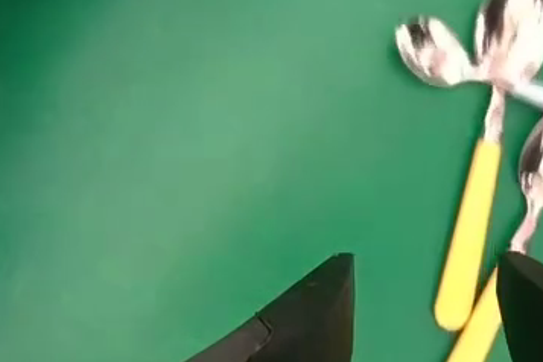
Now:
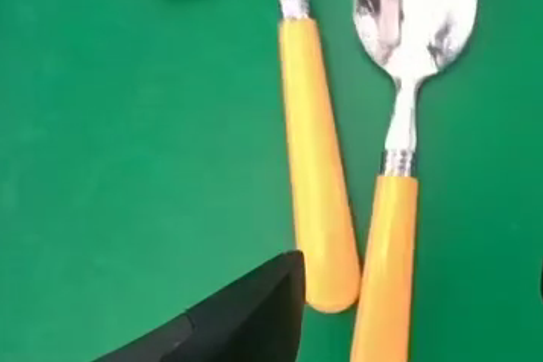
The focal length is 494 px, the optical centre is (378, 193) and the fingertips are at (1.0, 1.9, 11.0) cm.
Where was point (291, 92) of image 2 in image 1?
[470, 188]
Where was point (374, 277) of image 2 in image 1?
[479, 314]
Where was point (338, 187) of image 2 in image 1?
[477, 256]
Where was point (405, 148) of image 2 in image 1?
[521, 246]
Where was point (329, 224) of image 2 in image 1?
[464, 275]
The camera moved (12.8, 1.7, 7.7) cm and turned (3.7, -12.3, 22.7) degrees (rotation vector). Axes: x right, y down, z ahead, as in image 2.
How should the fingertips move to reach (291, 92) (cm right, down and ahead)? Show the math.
Same point in image 1: (470, 188)
Lens distortion: small
Without the rotation = (470, 188) rotated by (-3.7, 12.3, -22.7) degrees = (580, 161)
Disparity in x = 580 - 291 = 289 px
Pixels from centre = 580 - 378 = 202 px
Depth = (focal length · move right - pixels from centre · move ahead) / disparity = (494 · 12.8 - 202 · 7.7) / 289 = (6323.2 - 1555.4) / 289 = 4767.8 / 289 = 16.5 cm
Right of the camera = (x - centre x) · depth / focal length = (291 - 378) · 16.5 / 494 = -2.9 cm
Down from the camera = (y - centre y) · depth / focal length = (92 - 193) · 16.5 / 494 = -3.4 cm
From the fingertips = (right, down, depth) - fingertips = (-2.9, -3.4, 16.5) - (1.0, 1.9, 11.0) = (-3.9, -5.3, 5.5) cm
Would the fingertips close on that exact spot? no
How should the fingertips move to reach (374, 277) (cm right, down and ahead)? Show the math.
Same point in image 1: (479, 314)
Lens distortion: small
Without the rotation = (479, 314) rotated by (-3.7, 12.3, -22.7) degrees = (647, 283)
Disparity in x = 647 - 374 = 273 px
Pixels from centre = 647 - 378 = 269 px
Depth = (focal length · move right - pixels from centre · move ahead) / disparity = (494 · 12.8 - 269 · 7.7) / 273 = (6323.2 - 2071.3) / 273 = 4251.9 / 273 = 15.6 cm
Right of the camera = (x - centre x) · depth / focal length = (374 - 378) · 15.6 / 494 = -0.1 cm
Down from the camera = (y - centre y) · depth / focal length = (277 - 193) · 15.6 / 494 = 2.7 cm
From the fingertips = (right, down, depth) - fingertips = (-0.1, 2.7, 15.6) - (1.0, 1.9, 11.0) = (-1.1, 0.8, 4.6) cm
Would the fingertips close on that exact spot? no
